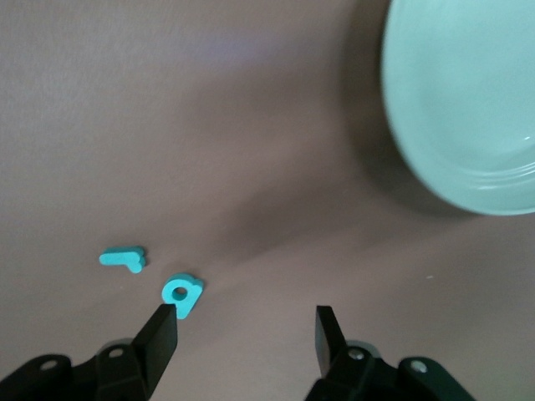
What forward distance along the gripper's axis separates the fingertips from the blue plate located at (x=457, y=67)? 3.8 cm ahead.
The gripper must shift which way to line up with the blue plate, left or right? Right, judging by the image.
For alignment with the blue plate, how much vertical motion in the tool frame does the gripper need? Target offset 13.5 cm up.
